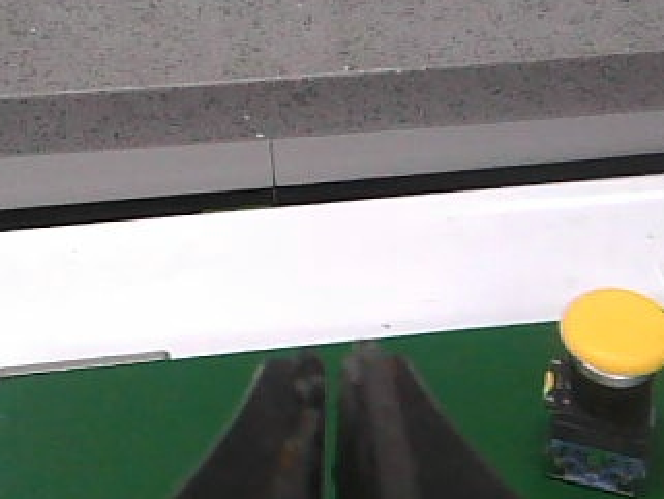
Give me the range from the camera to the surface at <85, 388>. ~43.3 cm.
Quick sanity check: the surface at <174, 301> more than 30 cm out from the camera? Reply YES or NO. YES.
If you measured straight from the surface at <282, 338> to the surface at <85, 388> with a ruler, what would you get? ~13.5 cm.
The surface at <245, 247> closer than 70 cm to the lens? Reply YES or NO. YES.
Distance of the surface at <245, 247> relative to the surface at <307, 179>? ~6.0 cm.
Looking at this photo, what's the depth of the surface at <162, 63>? ~57.2 cm.
